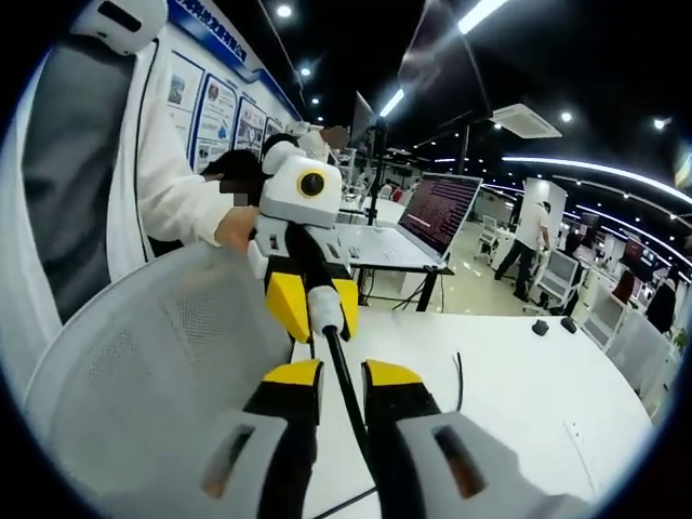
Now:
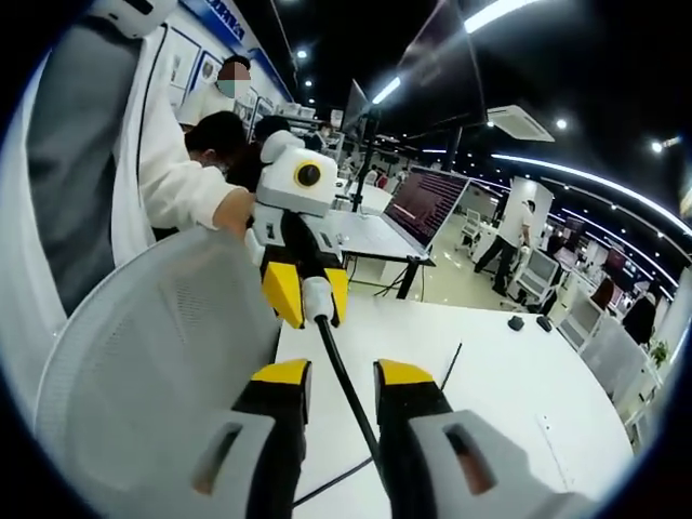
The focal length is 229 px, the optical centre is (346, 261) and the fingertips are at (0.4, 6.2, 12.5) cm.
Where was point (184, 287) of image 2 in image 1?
[187, 303]
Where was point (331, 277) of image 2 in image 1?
[339, 287]
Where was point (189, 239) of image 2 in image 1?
[191, 255]
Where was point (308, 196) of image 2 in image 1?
[313, 206]
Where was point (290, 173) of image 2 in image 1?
[292, 183]
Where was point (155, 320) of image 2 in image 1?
[155, 335]
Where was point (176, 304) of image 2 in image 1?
[180, 320]
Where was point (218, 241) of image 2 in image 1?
[222, 257]
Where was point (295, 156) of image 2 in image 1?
[297, 165]
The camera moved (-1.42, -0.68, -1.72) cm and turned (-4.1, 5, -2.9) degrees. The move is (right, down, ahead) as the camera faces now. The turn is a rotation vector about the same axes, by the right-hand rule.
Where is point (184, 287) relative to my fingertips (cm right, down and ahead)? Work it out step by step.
In image 1: (187, 303)
Lens distortion: large, but it has little effect on this depth
Corrected for the turn = (187, 303) rotated by (4.1, -5, 2.9) degrees = (155, 279)
Shift in x = 155 − 184 = -29 px
Pixels from centre = 155 − 346 = -191 px
Depth = (focal length × move right − pixels from centre × move ahead) / shift = (229 × (-1.42) − (-191) × (-1.72)) / (-29) = (-325.18 − 328.52) / (-29) = -653.7 / (-29) = 22.5 cm
Right of the camera ≈ -19.7 cm
Down from the camera ≈ 3.1 cm
From the fingertips = (right, down, depth) − fingertips = (-19.7, 3.1, 22.5) − (0.4, 6.2, 12.5) = (-20.1, -3.1, 10.0) cm
Between the fingers? no
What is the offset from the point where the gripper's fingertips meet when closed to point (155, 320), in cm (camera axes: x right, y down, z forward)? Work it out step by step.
In image 1: (155, 335)
Lens distortion: too large to triangulate
Depth by eye ≈ 16.6 cm
Right of the camera ≈ -19.6 cm
Down from the camera ≈ 6.0 cm
From the fingertips = (right, down, depth) − fingertips = (-19.6, 6.0, 16.6) − (0.4, 6.2, 12.5) = (-20.0, -0.2, 4.1) cm
Between the fingers? no
